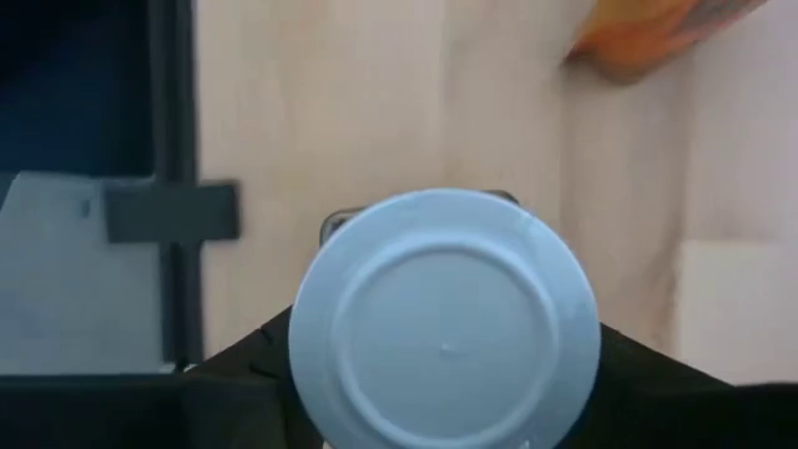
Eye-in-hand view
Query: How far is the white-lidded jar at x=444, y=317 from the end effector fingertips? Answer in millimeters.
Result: 50 millimeters.
